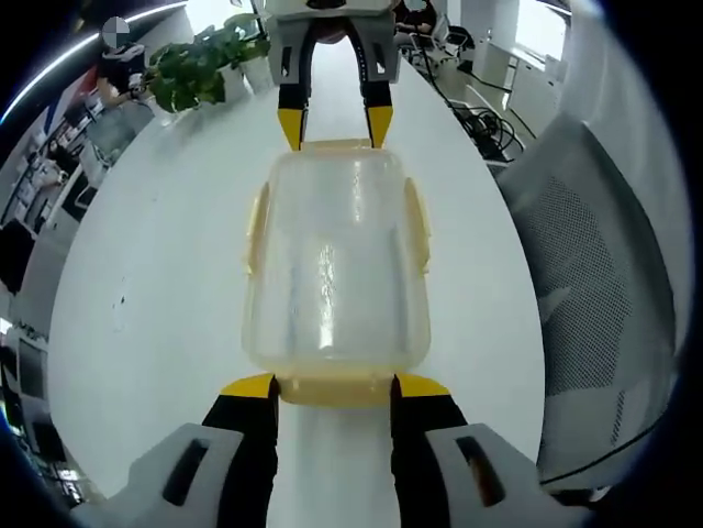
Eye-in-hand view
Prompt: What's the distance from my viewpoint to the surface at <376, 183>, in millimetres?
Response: 171 mm

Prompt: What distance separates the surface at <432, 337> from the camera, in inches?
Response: 7.8 in

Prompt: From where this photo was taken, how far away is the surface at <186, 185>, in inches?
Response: 13.3 in

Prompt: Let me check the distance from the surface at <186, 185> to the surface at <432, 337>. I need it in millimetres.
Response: 453 mm

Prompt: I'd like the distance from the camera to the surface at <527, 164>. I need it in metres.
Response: 0.229 m

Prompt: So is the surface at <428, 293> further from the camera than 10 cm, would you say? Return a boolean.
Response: true

